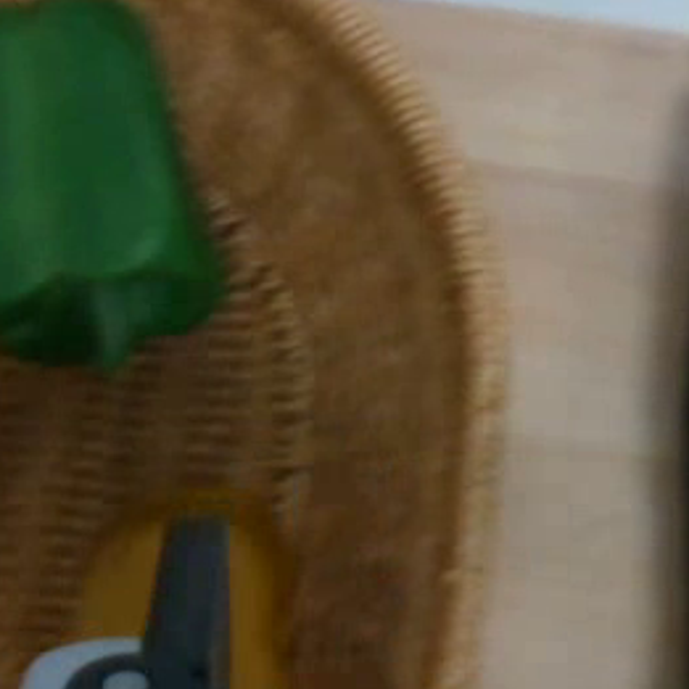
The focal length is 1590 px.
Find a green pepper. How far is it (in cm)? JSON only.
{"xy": [77, 244], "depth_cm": 35.8}
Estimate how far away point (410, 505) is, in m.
0.376
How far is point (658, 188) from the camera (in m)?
0.428
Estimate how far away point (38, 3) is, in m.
0.377
